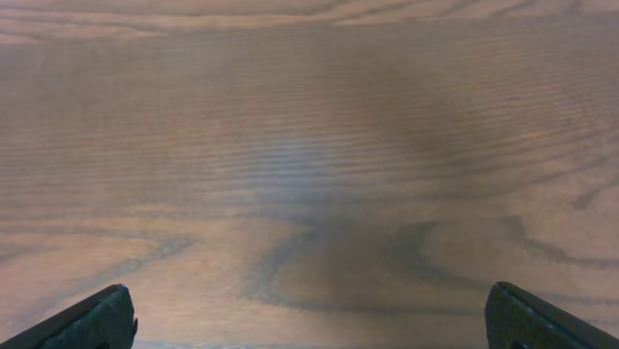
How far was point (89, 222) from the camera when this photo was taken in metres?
0.237

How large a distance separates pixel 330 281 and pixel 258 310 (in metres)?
0.047

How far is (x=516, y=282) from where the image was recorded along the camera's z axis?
0.225 meters

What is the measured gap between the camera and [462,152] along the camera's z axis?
26.3 centimetres

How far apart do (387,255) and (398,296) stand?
26 millimetres

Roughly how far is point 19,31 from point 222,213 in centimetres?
24.8

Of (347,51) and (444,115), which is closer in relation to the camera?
(444,115)

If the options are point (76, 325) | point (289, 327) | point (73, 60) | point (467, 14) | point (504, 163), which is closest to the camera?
point (76, 325)

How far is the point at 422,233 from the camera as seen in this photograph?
0.779 feet

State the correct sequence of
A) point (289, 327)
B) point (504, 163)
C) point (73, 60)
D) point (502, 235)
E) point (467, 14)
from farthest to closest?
point (467, 14) > point (73, 60) > point (504, 163) > point (502, 235) > point (289, 327)

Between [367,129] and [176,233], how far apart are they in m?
0.152

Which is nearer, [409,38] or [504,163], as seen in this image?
[504,163]

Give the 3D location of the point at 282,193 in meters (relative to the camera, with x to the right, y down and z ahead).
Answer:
(-0.019, 0.013, 0.248)

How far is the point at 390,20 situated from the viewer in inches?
12.45

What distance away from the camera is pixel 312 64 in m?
0.295

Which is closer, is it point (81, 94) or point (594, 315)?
point (594, 315)

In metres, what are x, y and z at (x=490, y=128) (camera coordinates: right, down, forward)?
(0.135, -0.034, 0.272)

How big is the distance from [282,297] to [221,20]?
0.773 feet

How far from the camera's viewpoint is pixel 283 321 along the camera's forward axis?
214mm

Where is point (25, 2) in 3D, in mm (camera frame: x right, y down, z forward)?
(-253, -153, 318)

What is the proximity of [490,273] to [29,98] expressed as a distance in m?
0.355

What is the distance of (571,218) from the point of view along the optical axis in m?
0.243

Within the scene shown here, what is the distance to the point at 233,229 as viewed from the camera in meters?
0.237
